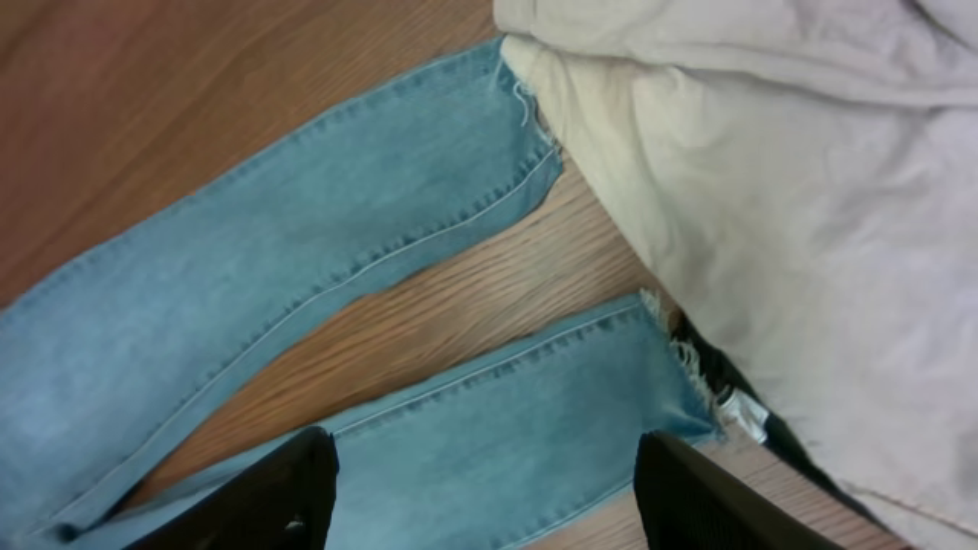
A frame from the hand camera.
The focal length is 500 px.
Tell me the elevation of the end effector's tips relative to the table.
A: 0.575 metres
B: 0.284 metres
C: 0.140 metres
B
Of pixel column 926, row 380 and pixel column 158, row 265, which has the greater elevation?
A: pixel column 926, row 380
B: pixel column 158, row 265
A
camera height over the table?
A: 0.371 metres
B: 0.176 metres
A
